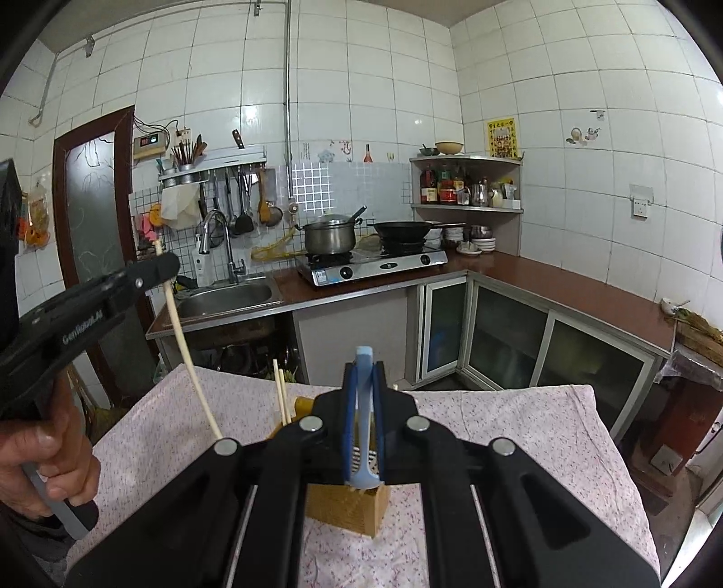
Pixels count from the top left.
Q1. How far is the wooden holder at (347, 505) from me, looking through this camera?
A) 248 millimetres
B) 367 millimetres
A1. A

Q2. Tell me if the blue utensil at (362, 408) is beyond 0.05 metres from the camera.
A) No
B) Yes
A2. B

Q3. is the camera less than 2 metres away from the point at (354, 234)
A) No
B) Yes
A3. B

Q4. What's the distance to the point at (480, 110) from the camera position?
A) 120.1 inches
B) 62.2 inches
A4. B

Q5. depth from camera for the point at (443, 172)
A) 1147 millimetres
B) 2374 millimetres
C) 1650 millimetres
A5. C

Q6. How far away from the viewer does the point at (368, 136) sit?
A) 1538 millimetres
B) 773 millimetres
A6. A

